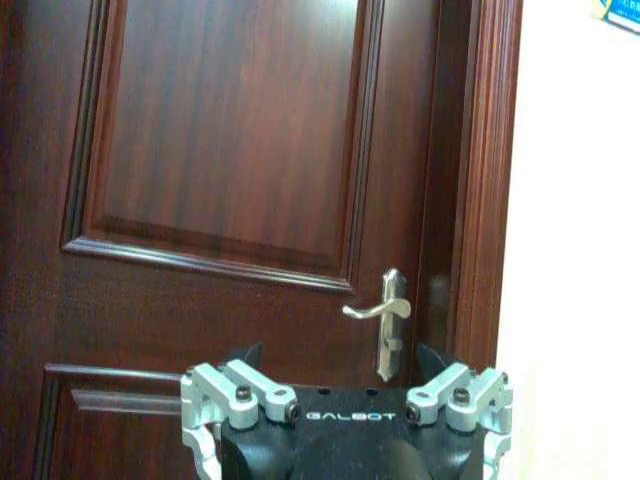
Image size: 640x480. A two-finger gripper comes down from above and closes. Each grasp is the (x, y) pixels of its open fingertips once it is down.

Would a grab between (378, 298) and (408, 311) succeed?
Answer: No

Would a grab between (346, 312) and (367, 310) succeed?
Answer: No

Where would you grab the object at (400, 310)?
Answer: [[369, 294], [369, 322]]

